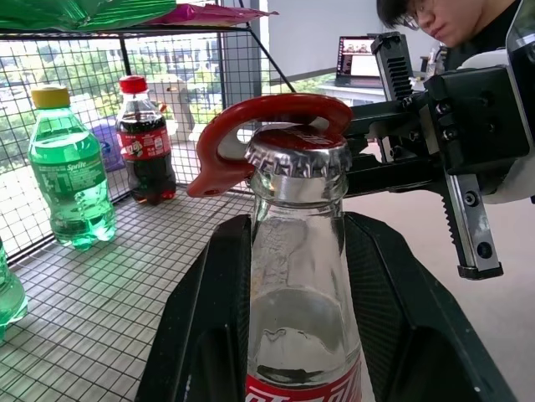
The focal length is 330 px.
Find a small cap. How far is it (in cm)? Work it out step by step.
Pixel: (47, 96)
Opposite edges: (50, 85), (50, 108)
Size in pixels = 108 − 85 = 23 px
Physical size ≈ 2.1 cm
Depth = focal length × physical size / size in pixels = 330 × 2.1 / 23 = 30.1 cm
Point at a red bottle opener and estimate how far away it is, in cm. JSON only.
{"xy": [221, 173], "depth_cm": 9.9}
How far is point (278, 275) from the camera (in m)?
0.103
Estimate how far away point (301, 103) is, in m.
0.085
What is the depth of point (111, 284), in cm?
29.6
